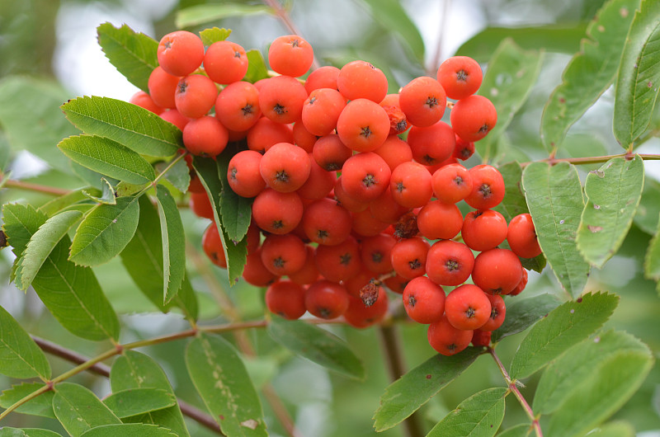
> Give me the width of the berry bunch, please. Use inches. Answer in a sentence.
It's about 3.5in across.
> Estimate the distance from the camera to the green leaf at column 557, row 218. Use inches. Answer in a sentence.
The camera is 6.8in from the green leaf at column 557, row 218.
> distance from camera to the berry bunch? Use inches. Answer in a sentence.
It's roughly 6.9in from the lens.
